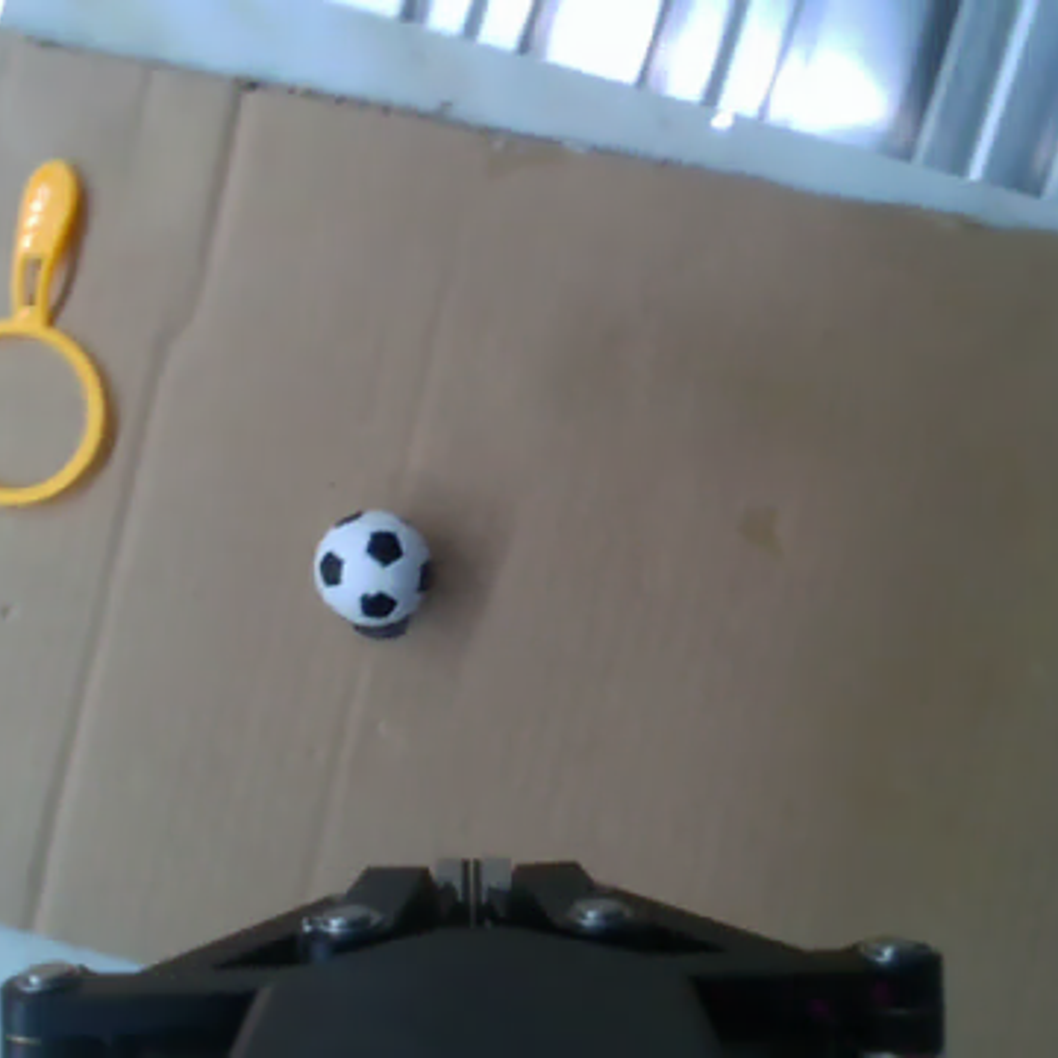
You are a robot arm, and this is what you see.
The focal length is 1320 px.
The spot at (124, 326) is 0.0 cm above the work surface.
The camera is 41.5 cm above the work surface.
